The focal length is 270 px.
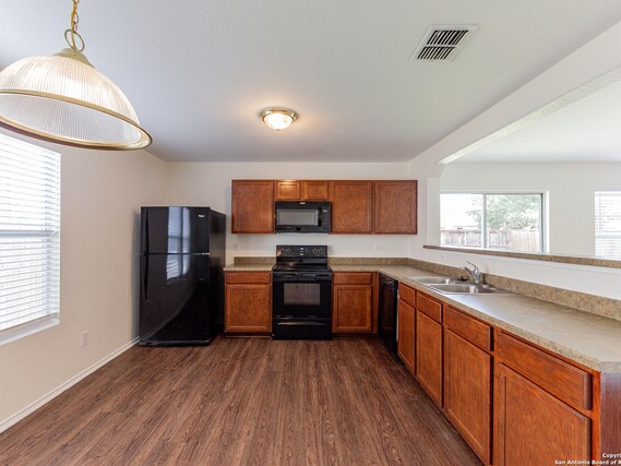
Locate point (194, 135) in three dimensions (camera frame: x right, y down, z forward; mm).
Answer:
(-1275, -1064, 2914)

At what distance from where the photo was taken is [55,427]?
1.80m

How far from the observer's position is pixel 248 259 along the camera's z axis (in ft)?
13.3

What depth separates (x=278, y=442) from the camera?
1.74m

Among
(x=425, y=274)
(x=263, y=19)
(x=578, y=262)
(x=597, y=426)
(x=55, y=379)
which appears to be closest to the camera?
(x=597, y=426)

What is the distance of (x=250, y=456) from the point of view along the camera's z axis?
1.63 metres

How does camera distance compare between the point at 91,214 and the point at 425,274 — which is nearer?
the point at 91,214

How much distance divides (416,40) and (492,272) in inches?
75.4

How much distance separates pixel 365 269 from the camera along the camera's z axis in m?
3.63

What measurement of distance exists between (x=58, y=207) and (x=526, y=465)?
3464 millimetres

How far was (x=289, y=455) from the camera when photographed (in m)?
1.64

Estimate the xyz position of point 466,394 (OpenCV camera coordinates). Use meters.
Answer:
(0.94, 0.98, 1.70)

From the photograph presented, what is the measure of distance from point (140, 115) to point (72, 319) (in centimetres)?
191

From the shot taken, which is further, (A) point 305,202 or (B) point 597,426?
(A) point 305,202

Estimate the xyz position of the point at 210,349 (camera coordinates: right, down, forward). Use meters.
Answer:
(-1.18, 1.36, 3.10)

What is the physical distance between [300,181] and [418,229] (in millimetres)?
1787

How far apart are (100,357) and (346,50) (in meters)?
3.45

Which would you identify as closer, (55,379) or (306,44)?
(306,44)

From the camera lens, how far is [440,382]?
2.00m

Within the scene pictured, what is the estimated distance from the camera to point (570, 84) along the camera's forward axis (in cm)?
168

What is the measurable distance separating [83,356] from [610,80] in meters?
4.35

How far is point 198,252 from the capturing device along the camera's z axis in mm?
3186

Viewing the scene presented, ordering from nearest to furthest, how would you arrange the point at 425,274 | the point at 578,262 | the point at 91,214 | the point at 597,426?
the point at 597,426 → the point at 578,262 → the point at 91,214 → the point at 425,274
